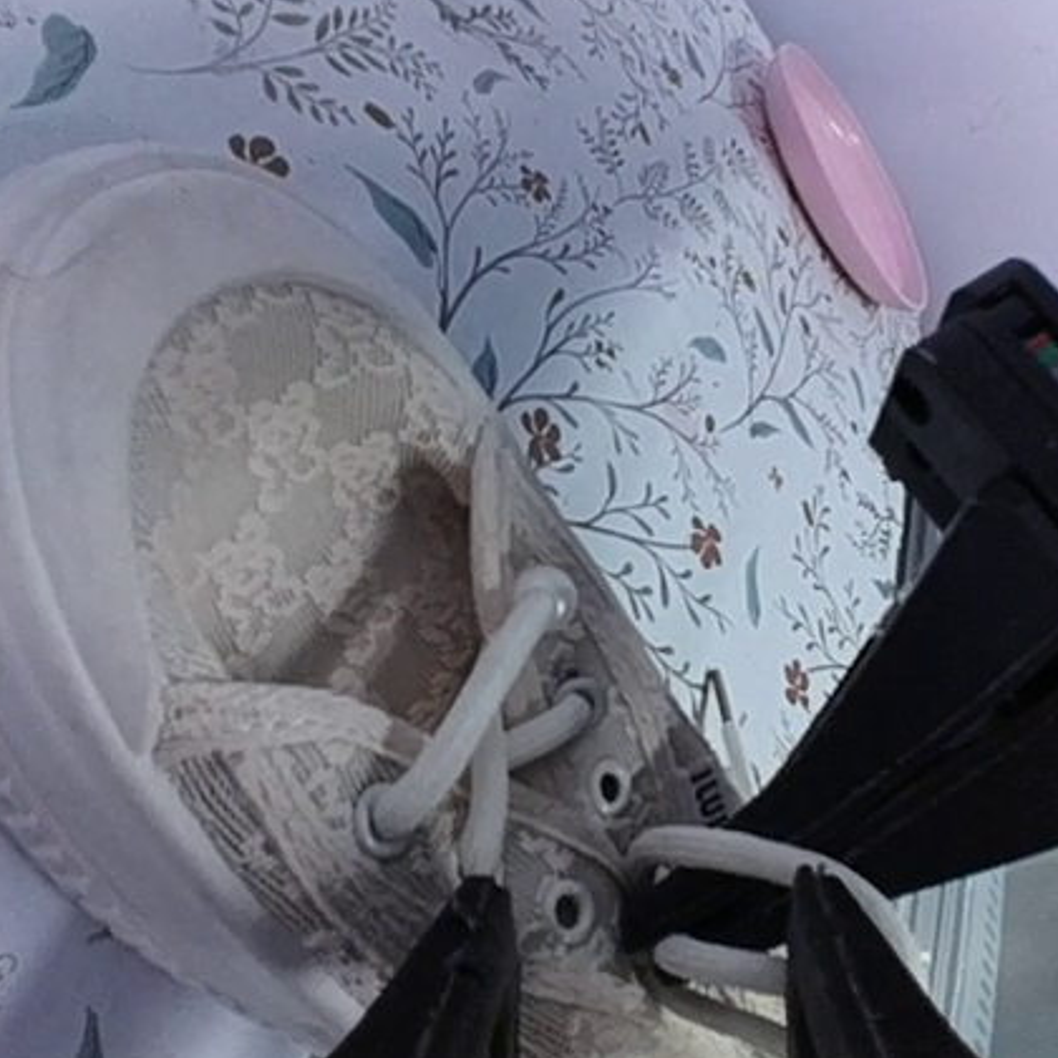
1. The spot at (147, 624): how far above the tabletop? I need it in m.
0.047 m
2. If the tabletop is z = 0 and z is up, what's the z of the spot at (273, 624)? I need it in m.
0.035 m
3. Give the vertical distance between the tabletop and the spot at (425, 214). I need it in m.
0.000 m
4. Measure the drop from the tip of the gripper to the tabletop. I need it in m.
0.065 m
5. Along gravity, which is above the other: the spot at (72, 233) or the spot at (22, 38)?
the spot at (72, 233)
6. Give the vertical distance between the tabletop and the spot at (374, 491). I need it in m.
0.040 m
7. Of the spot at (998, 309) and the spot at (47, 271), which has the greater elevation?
the spot at (998, 309)
